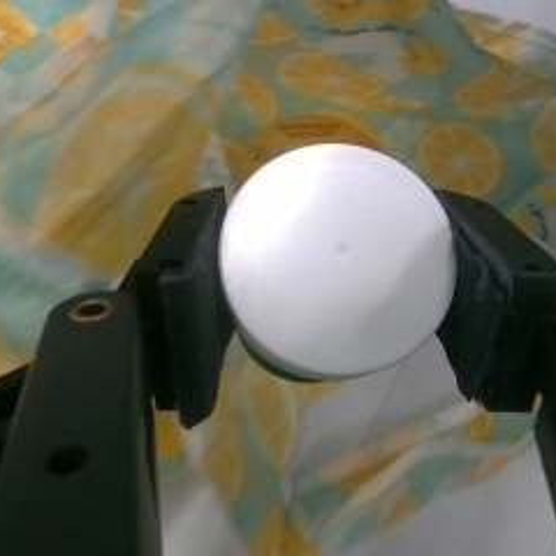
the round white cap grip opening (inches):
1.6
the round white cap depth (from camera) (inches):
3.4
